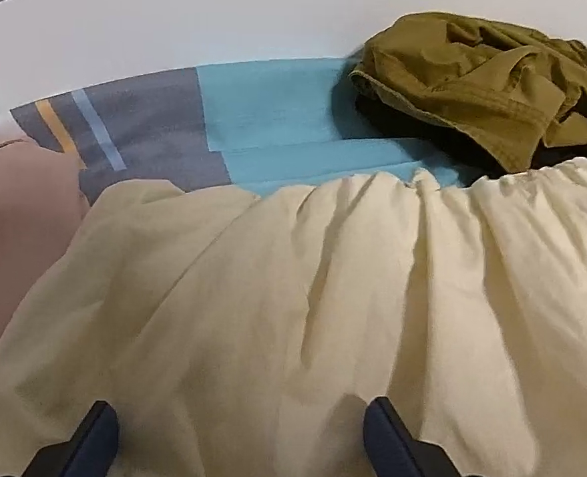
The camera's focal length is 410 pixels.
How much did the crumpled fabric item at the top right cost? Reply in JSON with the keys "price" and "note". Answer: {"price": null, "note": "The photo doesn't show what it cost, so I can't tell."}
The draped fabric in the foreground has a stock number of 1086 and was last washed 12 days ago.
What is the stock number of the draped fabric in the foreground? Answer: The stock number of the draped fabric is 1086.
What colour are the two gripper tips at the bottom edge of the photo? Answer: Black or dark grey
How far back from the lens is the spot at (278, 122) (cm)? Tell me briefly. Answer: It's about 32.4 cm away.
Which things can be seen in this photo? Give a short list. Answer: Draped cream fabric, olive-green crumpled cloth, blue and grey striped fabric, pinkish fabric, pale wall, two gripper tips
